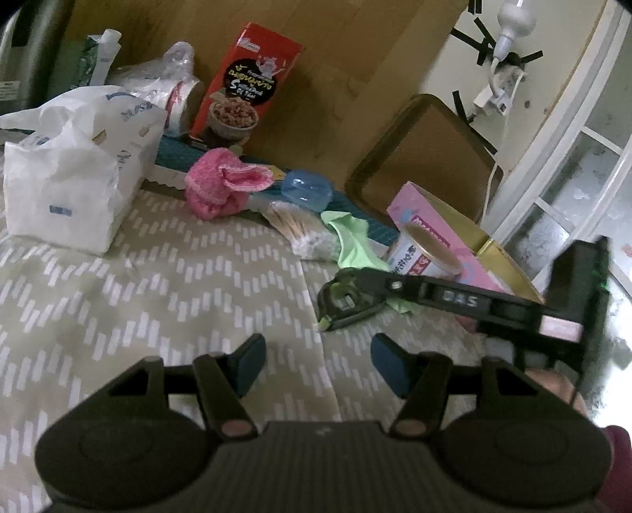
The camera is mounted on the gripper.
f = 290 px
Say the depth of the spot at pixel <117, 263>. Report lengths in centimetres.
The range from the camera to the spot at pixel <117, 263> is 14.4 cm.

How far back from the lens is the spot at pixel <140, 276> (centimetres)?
The spot at pixel <140, 276> lies at roughly 14.9 cm from the camera.

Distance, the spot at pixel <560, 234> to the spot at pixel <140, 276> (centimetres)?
Straight-line distance, the spot at pixel <560, 234> to the spot at pixel <140, 276>: 80.0 cm.

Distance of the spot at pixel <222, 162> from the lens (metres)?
Relative to the camera, the spot at pixel <222, 162> sits at a depth of 0.203 m.

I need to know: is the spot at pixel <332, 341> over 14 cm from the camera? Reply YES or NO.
YES

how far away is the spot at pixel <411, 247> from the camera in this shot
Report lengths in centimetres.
Along the camera's viewing axis, the spot at pixel <411, 247> is 29.3 cm out.

